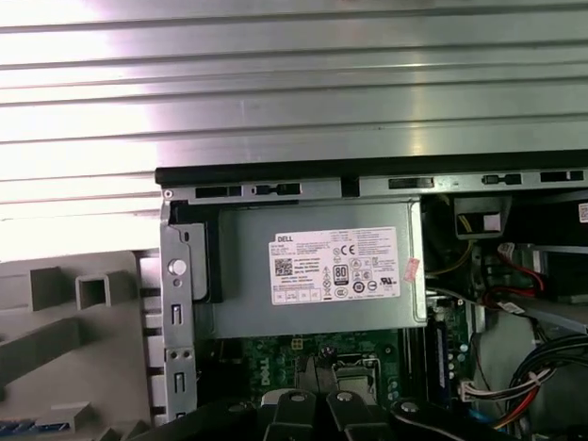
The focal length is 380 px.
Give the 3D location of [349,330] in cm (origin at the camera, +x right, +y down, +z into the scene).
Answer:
(3.3, 6.6, 22.3)

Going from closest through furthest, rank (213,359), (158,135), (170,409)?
(170,409)
(213,359)
(158,135)

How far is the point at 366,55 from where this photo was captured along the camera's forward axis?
1.282ft

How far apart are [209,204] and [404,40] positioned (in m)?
0.30

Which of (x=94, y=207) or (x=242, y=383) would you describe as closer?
(x=242, y=383)

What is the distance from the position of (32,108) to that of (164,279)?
0.991 ft

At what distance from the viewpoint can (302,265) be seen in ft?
0.73

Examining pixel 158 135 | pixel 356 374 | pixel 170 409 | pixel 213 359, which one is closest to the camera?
pixel 170 409

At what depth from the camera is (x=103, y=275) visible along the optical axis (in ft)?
1.08

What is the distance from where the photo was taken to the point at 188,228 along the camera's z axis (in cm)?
21.0

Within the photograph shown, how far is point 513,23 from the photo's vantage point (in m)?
0.40

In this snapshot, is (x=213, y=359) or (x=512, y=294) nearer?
(x=213, y=359)

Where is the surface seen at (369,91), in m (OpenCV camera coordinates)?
(0.079, -0.134, 0.390)

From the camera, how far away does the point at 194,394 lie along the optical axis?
0.21 meters

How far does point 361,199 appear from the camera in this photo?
0.22 meters

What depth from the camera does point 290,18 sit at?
38.9 cm

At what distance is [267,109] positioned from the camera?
38.6 cm

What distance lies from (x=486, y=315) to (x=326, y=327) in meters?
0.24

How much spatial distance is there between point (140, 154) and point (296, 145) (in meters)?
0.16

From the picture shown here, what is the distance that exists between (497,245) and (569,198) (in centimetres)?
8.2

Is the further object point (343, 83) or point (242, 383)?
point (343, 83)

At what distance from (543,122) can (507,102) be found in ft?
0.14

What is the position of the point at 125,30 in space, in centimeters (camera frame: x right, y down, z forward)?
(-17.5, -19.7, 38.5)
